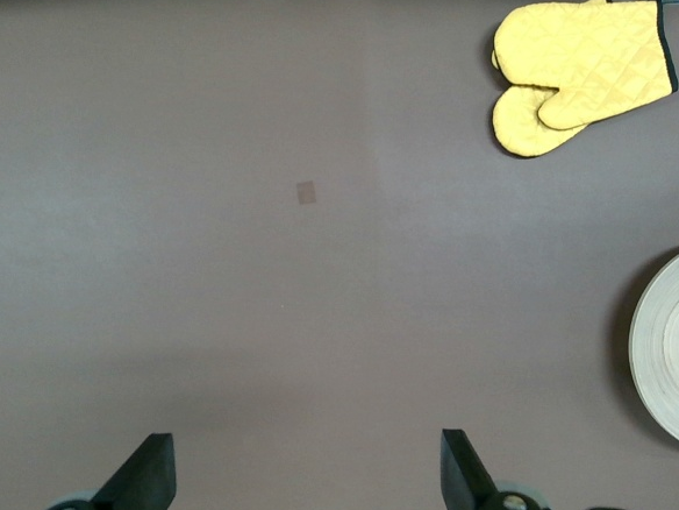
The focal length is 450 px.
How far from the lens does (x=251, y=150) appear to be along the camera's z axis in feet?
2.03

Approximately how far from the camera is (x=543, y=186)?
2.038 feet

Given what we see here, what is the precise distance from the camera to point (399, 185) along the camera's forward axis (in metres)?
0.62

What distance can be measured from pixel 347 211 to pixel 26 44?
1.615 feet

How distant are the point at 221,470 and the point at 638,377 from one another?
574 mm

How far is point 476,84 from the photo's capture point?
0.62 metres

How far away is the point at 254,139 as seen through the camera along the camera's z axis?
0.62 m

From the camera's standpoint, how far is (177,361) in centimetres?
61.2

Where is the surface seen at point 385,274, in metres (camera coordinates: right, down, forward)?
(0.063, 0.026, 0.617)

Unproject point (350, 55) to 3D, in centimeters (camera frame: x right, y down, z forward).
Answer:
(1.5, -27.2, 62.2)

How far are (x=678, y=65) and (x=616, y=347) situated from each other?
397 millimetres

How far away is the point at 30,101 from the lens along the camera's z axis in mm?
616

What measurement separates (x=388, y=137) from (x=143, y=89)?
34.2cm

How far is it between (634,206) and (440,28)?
0.36 m

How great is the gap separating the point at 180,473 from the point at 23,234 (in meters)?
0.39

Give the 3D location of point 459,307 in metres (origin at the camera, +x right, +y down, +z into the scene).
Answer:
(0.165, 0.073, 0.618)

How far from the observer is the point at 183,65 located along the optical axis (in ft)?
2.03

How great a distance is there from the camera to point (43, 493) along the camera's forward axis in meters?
0.61
